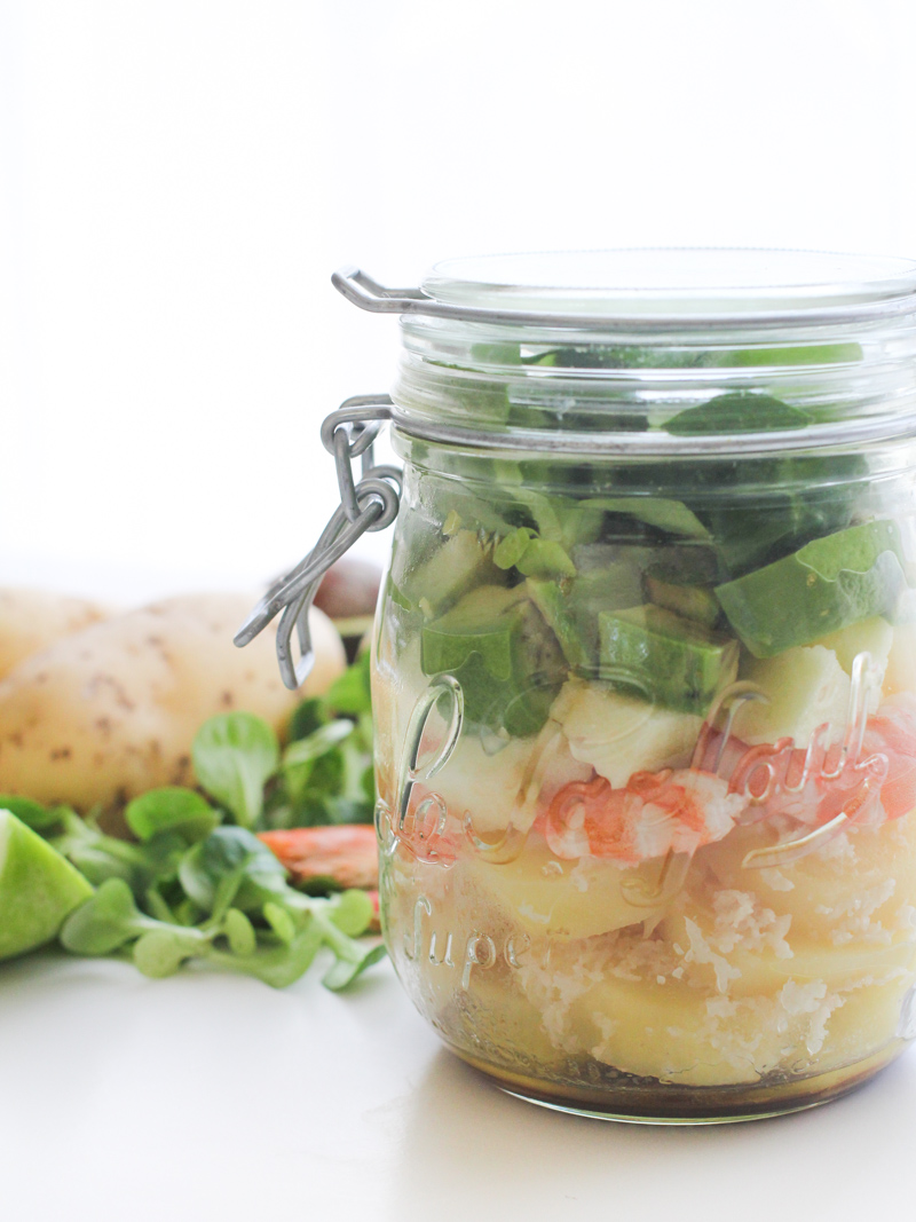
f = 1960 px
the metal wire bail clasp at [337, 531] actual length (cm): 5
longest extent of the shrimp at [642, 816] (cm): 3
farthest of the shrimp at [642, 816] and the metal wire bail clasp at [337, 531]: metal wire bail clasp
